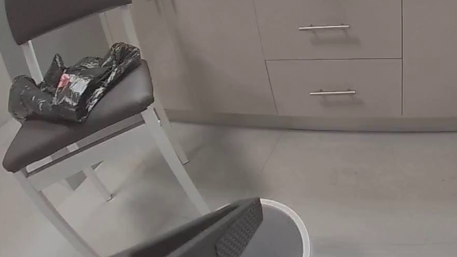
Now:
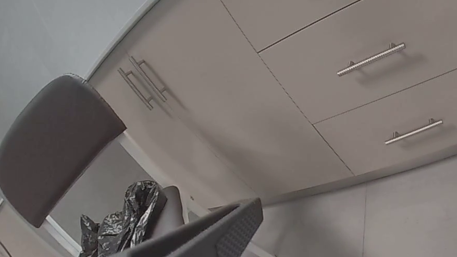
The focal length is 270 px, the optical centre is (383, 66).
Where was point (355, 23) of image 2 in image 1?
[324, 1]
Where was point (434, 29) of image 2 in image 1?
[372, 26]
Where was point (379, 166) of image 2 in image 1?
[299, 113]
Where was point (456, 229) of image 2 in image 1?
[336, 178]
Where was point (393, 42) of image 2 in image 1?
[343, 23]
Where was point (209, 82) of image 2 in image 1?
out of view
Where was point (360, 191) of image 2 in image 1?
[276, 133]
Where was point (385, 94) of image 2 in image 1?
[324, 57]
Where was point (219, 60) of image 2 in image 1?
out of view
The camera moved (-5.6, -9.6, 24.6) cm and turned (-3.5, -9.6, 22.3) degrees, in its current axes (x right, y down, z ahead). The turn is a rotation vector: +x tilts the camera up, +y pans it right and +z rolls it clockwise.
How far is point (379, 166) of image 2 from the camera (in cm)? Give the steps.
In image 1: (299, 113)
Lens distortion: small
Corrected for the turn = (299, 113) rotated by (3.5, 9.6, -22.3) degrees = (366, 114)
Disparity in y = 114 - 166 = -52 px
Pixels from centre = 114 - 66 = 48 px
Depth = (focal length × move down - pixels from centre × move ahead) / disparity = (270 × (-9.6) - 48 × 24.6) / (-52) = (-2592 - 1180.8) / (-52) = -3772.8 / (-52) = 72.6 cm
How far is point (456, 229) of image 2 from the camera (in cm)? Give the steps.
In image 1: (336, 178)
Lens distortion: too large to triangulate
Estimated depth ≈ 60.1 cm
